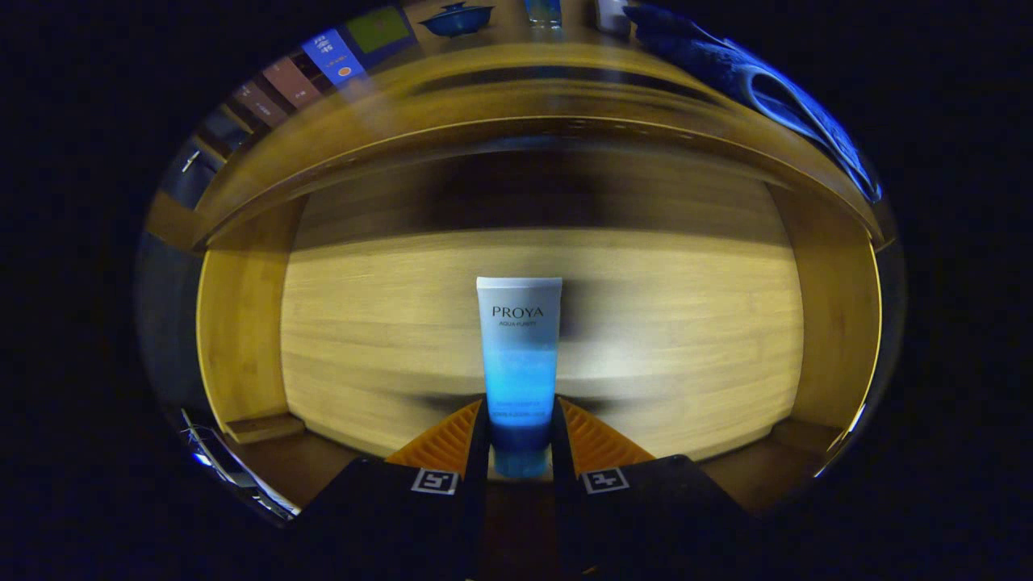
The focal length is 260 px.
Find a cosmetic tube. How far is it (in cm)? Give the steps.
Pixel: (519, 355)
Edge pixels: (484, 377), (555, 378)
Size in the image = √((555 − 484)² + (378 − 377)²) = 71 px
Actual size ≈ 3.1 cm
Depth = focal length × actual size ÷ size in the image = 260 × 3.1 ÷ 71 = 11.4 cm
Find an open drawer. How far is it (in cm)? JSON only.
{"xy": [686, 340], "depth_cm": 12.6}
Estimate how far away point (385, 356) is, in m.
0.142
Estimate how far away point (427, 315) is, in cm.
13.9
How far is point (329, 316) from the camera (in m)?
0.147
